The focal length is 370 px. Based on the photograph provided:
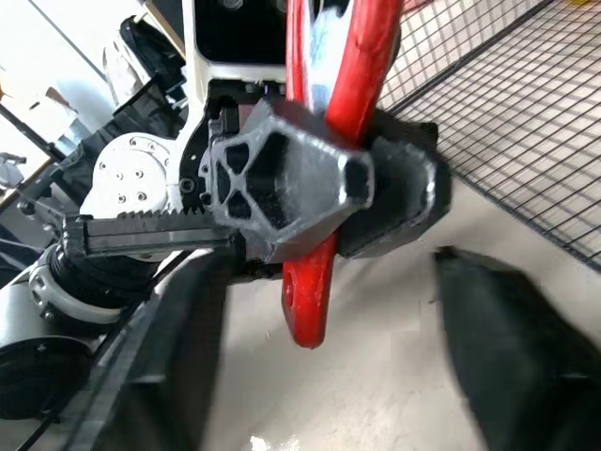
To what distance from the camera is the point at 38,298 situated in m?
0.23

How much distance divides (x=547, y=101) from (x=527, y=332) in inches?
10.20

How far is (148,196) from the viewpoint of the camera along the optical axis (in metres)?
0.20

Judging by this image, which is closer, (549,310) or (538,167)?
(549,310)

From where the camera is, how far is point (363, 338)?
20.7cm

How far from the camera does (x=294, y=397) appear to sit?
0.21 meters

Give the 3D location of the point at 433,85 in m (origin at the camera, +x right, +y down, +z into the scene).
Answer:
(0.129, -0.132, 0.350)

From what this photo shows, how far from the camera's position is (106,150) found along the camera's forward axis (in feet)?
0.65

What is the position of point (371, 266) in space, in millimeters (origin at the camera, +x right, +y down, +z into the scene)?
(48, 27, 240)

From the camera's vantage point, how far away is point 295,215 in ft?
0.22

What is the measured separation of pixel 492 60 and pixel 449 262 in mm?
313

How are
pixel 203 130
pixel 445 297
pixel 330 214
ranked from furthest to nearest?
pixel 203 130
pixel 445 297
pixel 330 214

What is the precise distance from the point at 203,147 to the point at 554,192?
0.638 ft

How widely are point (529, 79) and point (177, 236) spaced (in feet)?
0.97

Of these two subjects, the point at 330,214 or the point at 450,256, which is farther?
the point at 450,256

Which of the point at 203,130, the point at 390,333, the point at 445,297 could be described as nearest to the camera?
the point at 445,297

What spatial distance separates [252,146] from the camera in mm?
72

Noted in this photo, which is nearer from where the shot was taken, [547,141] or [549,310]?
[549,310]

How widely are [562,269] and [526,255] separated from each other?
0.059 feet

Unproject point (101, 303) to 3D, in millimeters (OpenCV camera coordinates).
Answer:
(-119, 49, 225)

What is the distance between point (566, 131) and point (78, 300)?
320mm

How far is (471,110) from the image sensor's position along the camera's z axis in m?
0.30

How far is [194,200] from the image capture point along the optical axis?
0.14m
